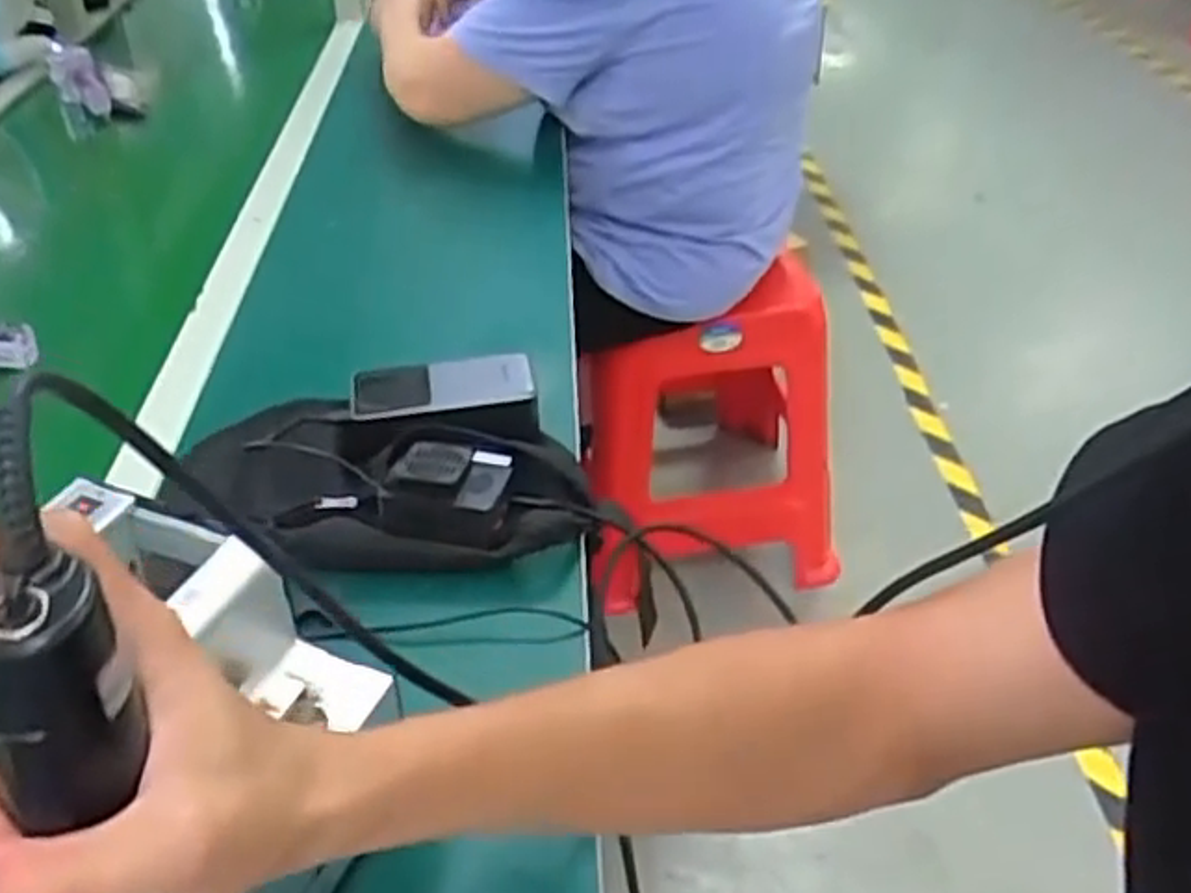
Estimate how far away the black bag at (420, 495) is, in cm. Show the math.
Edges: (188, 471), (584, 474)
Real size ≈ 26.1 cm
Apparent size = √((584 − 188)² + (474 − 471)²) = 396 px
Focal length ≈ 1050 px
Distance = focal length × real size / apparent size = 1050 × 26.1 / 396 = 69.2 cm
